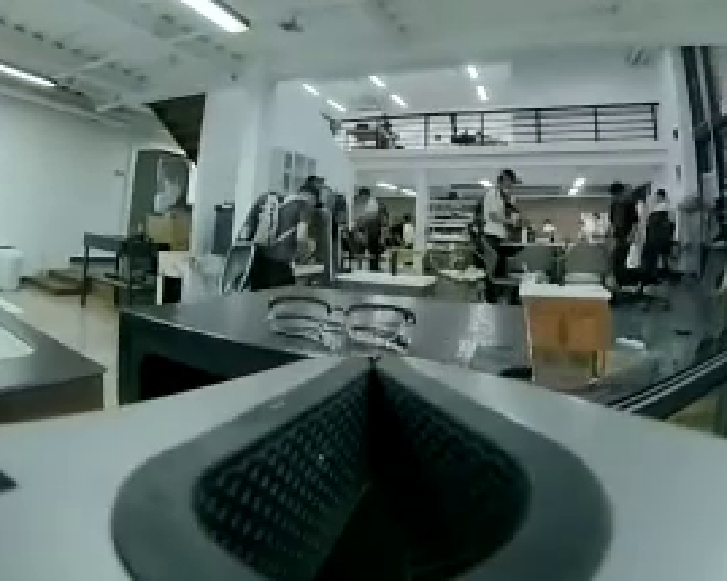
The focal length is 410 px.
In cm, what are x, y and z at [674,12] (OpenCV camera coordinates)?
(240.2, -192.2, 210.5)

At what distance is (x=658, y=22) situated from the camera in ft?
7.20

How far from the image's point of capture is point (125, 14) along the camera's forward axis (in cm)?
251.0

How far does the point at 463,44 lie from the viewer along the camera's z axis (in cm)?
283.0

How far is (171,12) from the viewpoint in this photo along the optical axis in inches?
106.25

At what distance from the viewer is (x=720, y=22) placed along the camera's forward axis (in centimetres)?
198.5

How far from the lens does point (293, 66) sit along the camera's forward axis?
134.00 inches

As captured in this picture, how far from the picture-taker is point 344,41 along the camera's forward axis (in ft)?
10.22

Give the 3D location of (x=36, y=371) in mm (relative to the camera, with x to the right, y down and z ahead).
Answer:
(-756, 238, 863)

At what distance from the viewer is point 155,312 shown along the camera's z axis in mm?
403

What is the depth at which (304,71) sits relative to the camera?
132.77 inches
